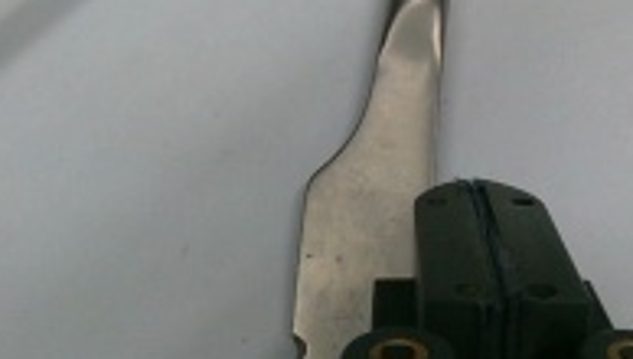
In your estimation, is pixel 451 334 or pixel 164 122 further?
pixel 164 122

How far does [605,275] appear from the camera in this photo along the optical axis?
0.350ft

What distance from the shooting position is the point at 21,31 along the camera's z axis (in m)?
0.14

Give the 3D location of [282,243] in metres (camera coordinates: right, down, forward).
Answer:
(-0.005, 0.010, 0.117)

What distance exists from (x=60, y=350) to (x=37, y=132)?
40 millimetres

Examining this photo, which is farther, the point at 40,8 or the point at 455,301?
the point at 40,8

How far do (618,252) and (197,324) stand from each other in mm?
68

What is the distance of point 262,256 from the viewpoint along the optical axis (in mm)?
117

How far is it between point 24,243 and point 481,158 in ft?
0.25

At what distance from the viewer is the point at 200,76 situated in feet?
0.43

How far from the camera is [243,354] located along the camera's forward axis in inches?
4.39

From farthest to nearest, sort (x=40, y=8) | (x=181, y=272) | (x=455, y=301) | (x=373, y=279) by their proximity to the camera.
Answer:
(x=40, y=8), (x=181, y=272), (x=373, y=279), (x=455, y=301)

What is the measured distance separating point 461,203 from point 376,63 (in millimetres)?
43

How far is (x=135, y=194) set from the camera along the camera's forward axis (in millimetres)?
125

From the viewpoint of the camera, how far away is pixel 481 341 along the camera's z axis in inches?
2.90

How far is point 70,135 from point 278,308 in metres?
0.05

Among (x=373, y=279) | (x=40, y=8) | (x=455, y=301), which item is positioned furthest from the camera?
(x=40, y=8)

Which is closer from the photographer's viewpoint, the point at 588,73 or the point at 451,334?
the point at 451,334

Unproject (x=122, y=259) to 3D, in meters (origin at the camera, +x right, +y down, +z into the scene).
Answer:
(-0.031, 0.013, 0.120)

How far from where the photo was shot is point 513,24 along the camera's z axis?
12.7 cm

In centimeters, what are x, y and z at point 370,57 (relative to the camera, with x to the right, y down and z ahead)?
(1.0, -2.2, 12.8)

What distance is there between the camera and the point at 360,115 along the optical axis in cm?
12.4

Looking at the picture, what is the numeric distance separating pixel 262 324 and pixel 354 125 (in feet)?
0.12
